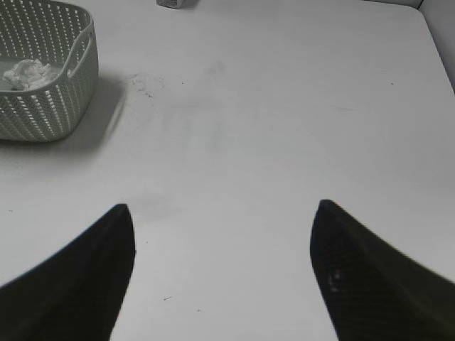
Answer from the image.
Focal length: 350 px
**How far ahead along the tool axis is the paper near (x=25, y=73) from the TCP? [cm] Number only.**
32.5

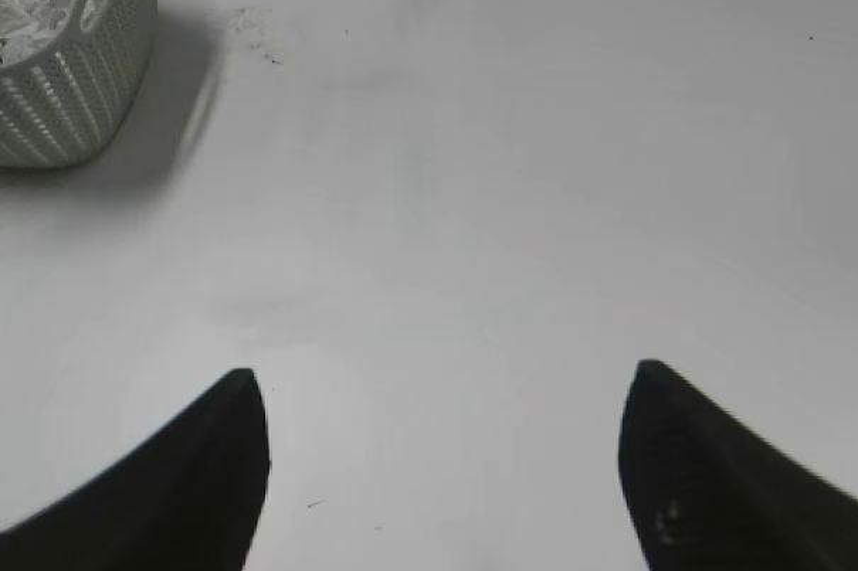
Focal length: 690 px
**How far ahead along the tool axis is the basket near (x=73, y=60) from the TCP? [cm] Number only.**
22.5

